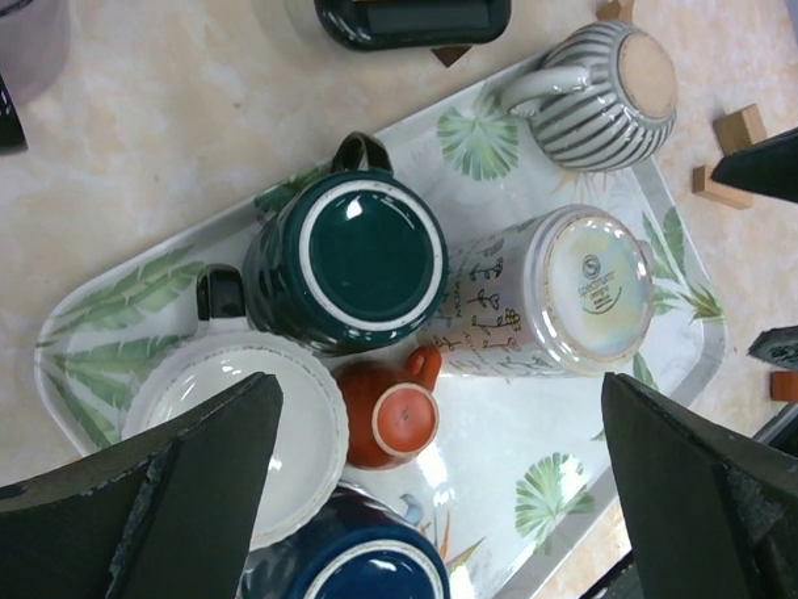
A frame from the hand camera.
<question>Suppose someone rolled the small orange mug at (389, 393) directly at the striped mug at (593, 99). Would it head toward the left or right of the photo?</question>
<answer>right</answer>
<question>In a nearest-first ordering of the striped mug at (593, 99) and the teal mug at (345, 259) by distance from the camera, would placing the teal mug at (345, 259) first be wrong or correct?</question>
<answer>correct</answer>
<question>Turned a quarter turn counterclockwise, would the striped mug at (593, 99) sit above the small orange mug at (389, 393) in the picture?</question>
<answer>yes</answer>
